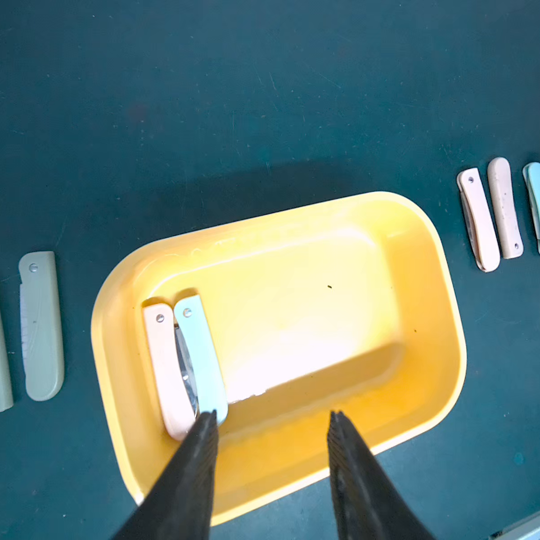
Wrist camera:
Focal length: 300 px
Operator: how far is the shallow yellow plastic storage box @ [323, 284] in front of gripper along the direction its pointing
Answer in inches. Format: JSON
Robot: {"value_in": 6.5}
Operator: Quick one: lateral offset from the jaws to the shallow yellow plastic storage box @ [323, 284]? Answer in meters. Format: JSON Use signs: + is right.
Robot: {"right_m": 0.041}
